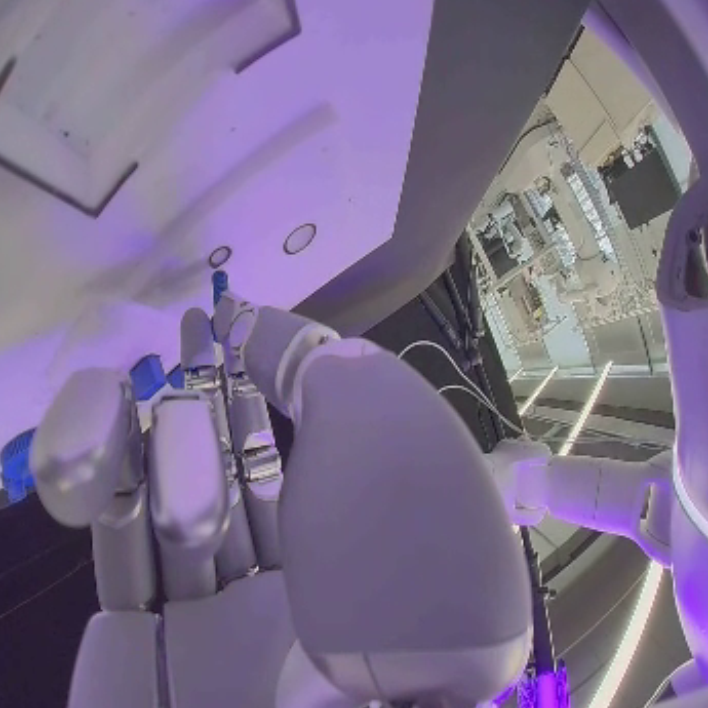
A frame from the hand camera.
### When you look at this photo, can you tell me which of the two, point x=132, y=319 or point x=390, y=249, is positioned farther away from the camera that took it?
point x=390, y=249

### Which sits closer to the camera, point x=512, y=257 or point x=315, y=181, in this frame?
point x=315, y=181

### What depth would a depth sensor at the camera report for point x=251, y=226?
126 mm

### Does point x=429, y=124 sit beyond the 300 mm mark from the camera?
no

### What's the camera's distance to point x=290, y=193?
129 mm

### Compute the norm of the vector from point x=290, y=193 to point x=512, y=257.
3505 mm

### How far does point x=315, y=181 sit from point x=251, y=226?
38 mm

